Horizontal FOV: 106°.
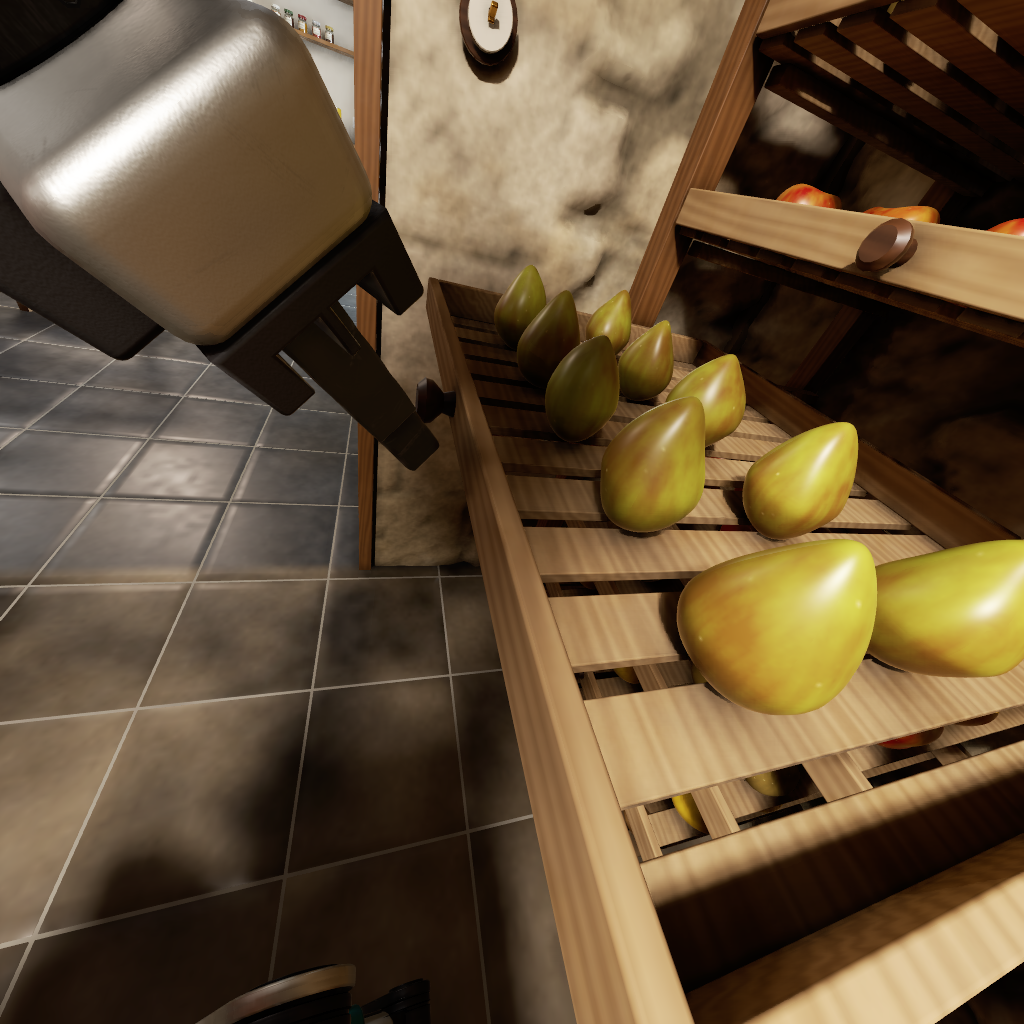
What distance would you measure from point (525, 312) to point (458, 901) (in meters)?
0.980

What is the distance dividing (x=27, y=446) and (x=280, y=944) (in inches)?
62.95

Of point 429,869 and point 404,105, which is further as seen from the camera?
point 429,869

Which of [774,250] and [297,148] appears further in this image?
[774,250]

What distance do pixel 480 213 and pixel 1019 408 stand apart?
86.7 centimetres

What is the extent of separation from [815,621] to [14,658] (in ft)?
4.475

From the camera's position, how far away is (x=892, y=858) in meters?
0.139

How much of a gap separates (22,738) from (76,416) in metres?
1.191

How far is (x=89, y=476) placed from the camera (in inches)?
47.09

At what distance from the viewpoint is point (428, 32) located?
1.732ft

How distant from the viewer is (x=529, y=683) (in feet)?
0.416

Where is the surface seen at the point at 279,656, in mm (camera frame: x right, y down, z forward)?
(-570, 355, 941)

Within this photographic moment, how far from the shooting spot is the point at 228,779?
75.0 cm

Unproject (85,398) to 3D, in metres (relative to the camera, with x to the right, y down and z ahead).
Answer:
(-1.616, -0.430, 1.454)

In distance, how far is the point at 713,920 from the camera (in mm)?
114

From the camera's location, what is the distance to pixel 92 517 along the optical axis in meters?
1.095

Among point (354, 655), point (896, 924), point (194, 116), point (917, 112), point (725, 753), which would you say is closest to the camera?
point (194, 116)

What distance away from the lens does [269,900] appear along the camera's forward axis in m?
0.649

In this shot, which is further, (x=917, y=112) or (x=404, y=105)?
(x=404, y=105)

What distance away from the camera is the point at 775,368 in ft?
2.827

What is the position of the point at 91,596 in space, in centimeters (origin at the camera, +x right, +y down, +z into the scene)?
(-102.7, 20.6, 93.7)

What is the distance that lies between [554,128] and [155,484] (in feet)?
4.801

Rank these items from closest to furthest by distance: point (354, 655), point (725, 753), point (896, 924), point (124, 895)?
point (896, 924) → point (725, 753) → point (124, 895) → point (354, 655)
